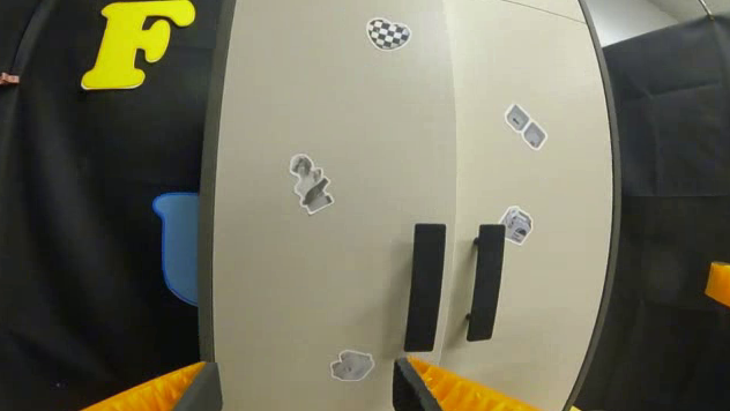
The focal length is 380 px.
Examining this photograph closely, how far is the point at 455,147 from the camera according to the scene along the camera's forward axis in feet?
1.147

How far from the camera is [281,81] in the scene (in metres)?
0.347

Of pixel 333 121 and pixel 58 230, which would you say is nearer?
pixel 333 121

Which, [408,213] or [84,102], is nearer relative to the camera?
[408,213]

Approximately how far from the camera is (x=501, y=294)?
1.219ft

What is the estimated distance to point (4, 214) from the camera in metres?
0.588

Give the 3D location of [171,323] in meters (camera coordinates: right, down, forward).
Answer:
(-0.462, 0.339, 0.774)

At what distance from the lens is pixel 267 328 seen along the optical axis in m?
0.341

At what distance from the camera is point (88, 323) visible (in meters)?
0.698

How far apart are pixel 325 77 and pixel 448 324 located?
31.3 centimetres

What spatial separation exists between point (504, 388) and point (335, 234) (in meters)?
0.301

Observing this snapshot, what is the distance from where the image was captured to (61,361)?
65.9 cm

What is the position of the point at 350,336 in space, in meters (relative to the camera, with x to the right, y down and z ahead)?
(-0.011, 0.147, 0.345)

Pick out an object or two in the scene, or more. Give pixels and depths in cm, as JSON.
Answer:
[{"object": "shut cabinet", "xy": [326, 256], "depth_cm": 34.4}]

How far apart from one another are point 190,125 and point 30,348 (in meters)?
0.834

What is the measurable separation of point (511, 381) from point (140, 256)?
2.669 ft

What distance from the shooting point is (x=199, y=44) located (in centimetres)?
80.5
